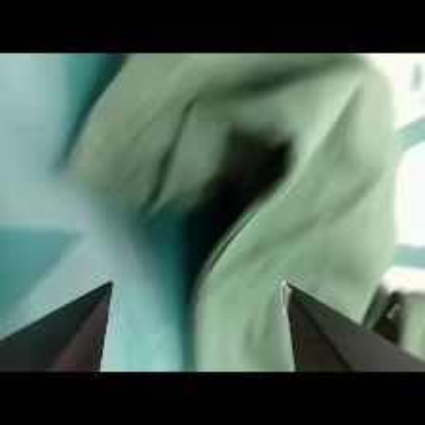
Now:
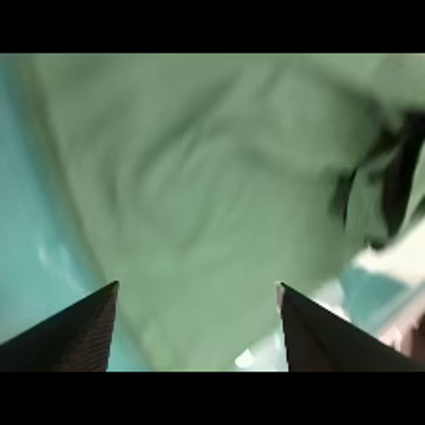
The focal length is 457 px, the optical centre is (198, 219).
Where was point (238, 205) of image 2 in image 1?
out of view
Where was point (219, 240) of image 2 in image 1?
out of view
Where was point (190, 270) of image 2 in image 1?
out of view
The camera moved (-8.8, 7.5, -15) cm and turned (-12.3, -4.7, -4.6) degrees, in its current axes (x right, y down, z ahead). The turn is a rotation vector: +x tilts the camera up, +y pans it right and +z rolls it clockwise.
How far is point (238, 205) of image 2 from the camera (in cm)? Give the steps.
Match in image 1: out of view, so can't triangulate
Depth by eye ≈ 38.0 cm
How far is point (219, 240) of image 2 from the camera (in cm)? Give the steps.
Match in image 1: out of view, so can't triangulate
Depth by eye ≈ 37.9 cm
